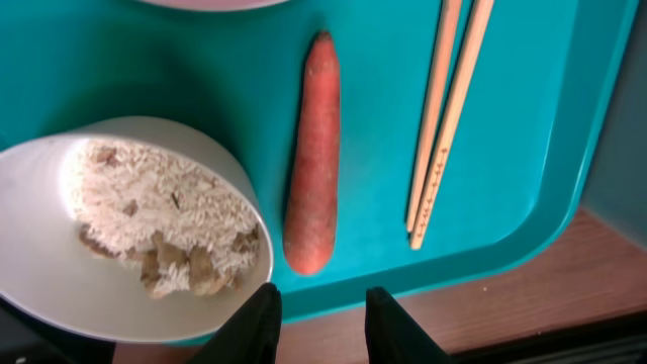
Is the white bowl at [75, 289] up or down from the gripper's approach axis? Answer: down
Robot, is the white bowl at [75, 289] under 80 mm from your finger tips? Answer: no
